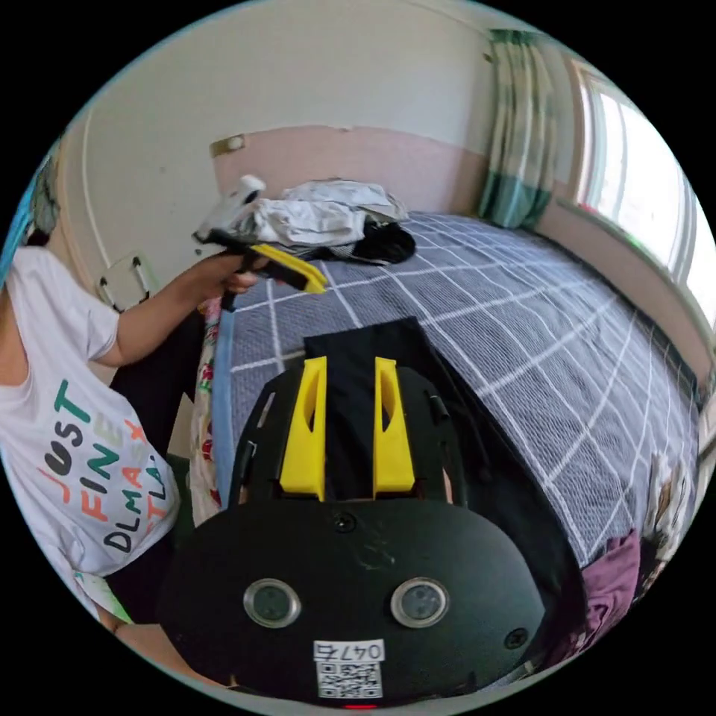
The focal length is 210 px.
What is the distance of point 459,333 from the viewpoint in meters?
0.425

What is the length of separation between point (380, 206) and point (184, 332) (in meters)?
0.978

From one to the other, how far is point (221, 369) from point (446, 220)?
1465 mm

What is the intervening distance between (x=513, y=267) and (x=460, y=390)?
731 mm

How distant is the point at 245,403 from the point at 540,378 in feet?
1.886

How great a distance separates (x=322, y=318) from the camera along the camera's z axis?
0.443 metres

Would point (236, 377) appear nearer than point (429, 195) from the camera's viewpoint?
Yes

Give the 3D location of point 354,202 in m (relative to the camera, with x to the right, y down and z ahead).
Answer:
(-0.024, -0.742, 0.807)

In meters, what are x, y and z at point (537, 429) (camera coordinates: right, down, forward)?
(0.315, 0.116, 0.282)

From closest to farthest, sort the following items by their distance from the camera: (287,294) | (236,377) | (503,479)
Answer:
(503,479) < (236,377) < (287,294)

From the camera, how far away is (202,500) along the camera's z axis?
222 mm

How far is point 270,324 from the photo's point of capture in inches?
17.03

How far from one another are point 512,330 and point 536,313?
0.172 m

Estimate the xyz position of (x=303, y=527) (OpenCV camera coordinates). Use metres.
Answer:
(-0.014, 0.042, 0.043)

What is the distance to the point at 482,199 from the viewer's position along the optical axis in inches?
47.49

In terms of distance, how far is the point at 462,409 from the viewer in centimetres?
30.6

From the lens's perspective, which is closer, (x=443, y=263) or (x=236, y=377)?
(x=236, y=377)

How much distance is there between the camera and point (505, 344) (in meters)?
0.405

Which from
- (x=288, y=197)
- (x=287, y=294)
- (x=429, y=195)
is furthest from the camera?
(x=429, y=195)

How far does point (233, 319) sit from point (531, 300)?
868 millimetres

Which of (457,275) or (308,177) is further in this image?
(308,177)

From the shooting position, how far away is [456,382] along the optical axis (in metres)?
0.343

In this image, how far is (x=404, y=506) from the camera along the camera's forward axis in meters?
0.049
